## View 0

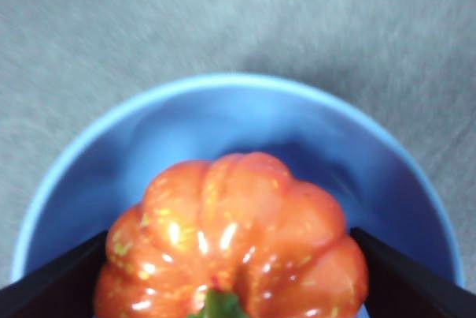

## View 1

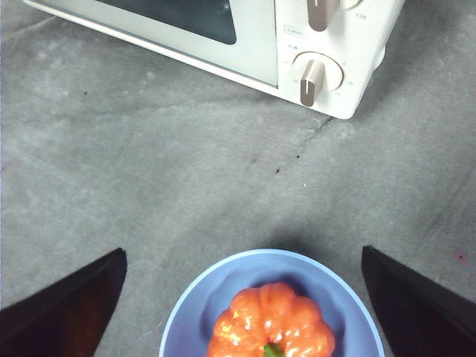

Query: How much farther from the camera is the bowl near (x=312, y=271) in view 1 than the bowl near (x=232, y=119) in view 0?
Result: 3.5 inches
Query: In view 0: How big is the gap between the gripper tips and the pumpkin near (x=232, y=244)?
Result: 1.7 inches
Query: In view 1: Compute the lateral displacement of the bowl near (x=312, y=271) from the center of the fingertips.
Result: 1.8 inches to the right
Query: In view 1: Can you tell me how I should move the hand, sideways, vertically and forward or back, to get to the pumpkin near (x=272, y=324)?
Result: 0.6 inches to the right, 3.2 inches down, 2.0 inches forward
